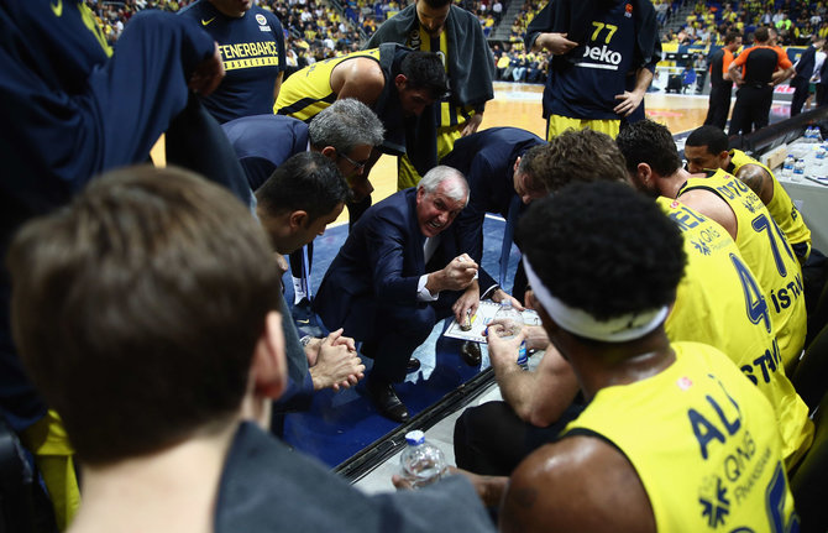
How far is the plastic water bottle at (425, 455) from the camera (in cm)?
220.1
